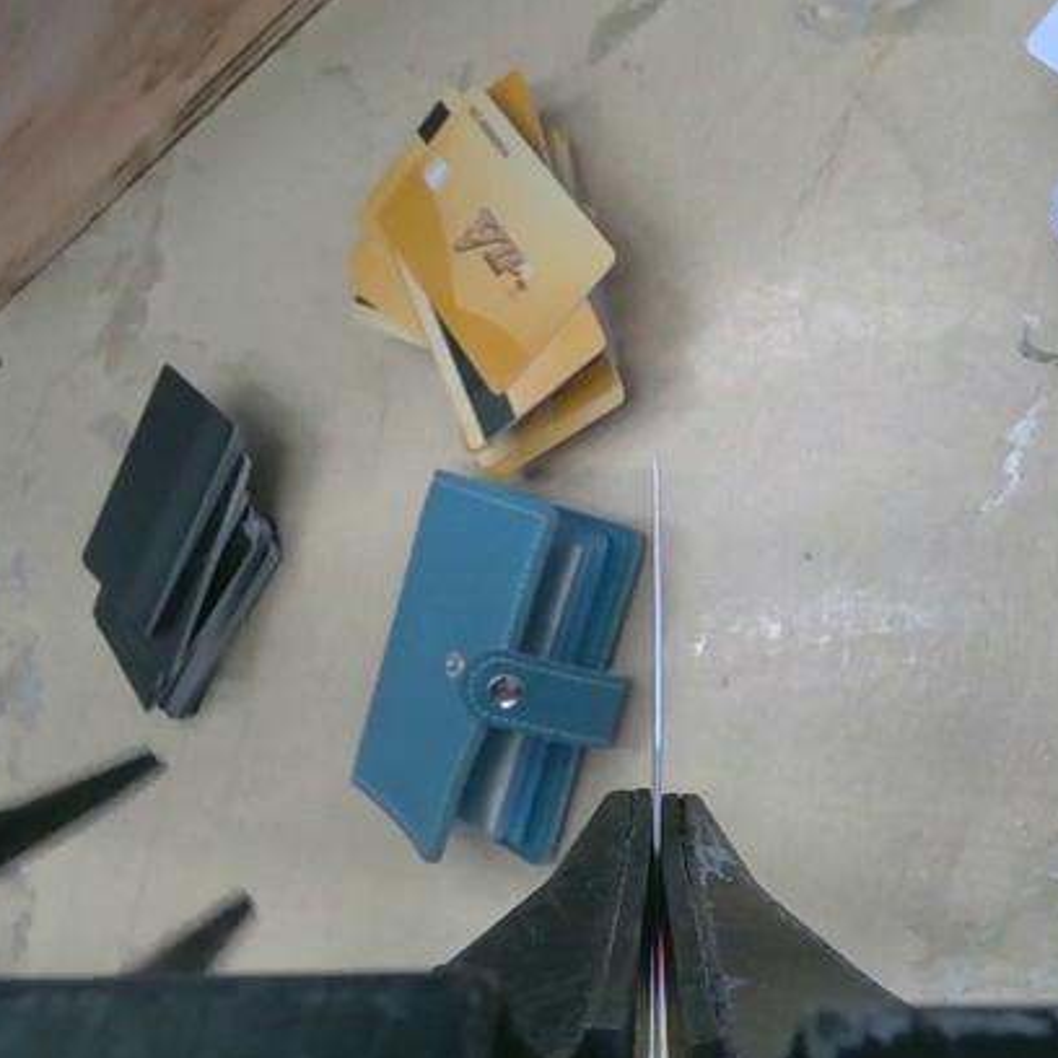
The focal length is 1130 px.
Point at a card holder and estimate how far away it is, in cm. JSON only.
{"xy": [488, 717], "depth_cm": 30.1}
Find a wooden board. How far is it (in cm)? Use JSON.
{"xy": [84, 76], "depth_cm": 48.3}
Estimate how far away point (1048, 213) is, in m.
0.273
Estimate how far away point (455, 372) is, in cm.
33.6
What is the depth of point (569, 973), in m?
0.083
